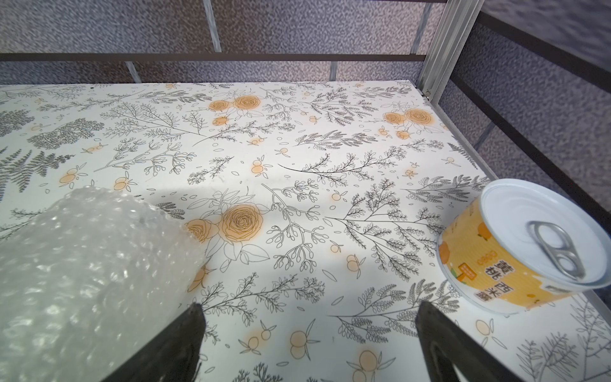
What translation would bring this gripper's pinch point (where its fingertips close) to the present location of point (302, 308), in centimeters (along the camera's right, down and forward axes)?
(-0.5, 2.9, 6.3)

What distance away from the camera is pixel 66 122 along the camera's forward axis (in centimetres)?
28.1

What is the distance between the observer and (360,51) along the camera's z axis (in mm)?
405

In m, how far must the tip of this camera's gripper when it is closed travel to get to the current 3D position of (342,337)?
0.072

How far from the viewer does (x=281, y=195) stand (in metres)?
0.224

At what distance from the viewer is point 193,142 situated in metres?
0.269

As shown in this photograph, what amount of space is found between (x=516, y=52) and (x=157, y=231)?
18.16 inches

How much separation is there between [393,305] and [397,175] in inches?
5.39

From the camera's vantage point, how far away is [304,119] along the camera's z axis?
1.026 ft

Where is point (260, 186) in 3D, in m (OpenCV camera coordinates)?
(-0.051, -0.007, 0.230)

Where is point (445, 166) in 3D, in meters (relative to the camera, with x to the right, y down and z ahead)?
(0.169, -0.031, 0.264)

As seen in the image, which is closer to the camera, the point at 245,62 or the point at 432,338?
the point at 432,338

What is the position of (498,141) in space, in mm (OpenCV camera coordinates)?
(287, -72, 322)

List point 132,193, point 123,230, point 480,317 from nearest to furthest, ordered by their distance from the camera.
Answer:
point 123,230 < point 480,317 < point 132,193

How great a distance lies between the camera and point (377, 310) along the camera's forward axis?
0.160 meters

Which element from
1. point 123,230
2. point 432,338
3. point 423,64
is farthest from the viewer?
point 423,64

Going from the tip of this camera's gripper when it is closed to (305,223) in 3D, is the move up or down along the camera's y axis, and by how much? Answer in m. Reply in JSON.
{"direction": "up", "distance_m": 0.023}

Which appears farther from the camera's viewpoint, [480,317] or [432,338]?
[480,317]

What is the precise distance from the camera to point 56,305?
93mm

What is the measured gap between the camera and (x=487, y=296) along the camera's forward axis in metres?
0.155

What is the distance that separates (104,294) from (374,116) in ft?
1.097

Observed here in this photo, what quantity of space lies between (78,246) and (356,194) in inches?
8.20

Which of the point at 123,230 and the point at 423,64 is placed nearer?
the point at 123,230

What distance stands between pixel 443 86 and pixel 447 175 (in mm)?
269

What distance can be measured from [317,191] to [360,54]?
0.315 metres

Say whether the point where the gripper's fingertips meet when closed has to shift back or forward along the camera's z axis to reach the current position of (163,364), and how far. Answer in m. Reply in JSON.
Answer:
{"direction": "back", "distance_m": 0.023}

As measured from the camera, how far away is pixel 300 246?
189mm
